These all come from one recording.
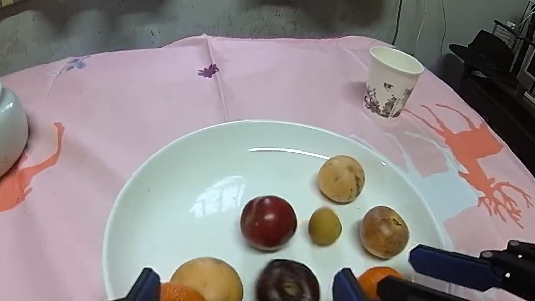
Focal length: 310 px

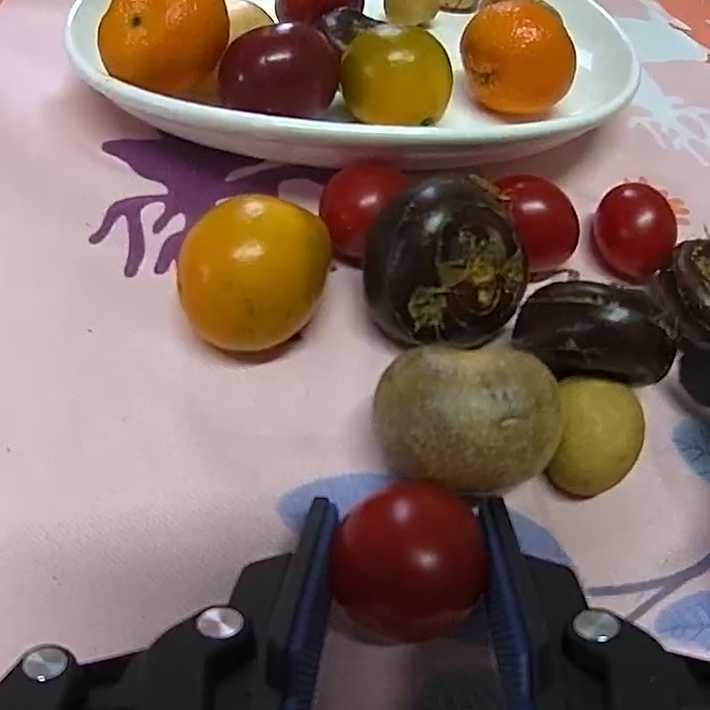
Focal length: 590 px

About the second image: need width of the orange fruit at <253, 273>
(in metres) About 0.036 metres.
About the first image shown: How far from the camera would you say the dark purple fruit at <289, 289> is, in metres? 0.183 metres, roughly.
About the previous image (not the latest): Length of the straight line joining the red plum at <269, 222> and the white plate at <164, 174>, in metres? About 0.102 metres.
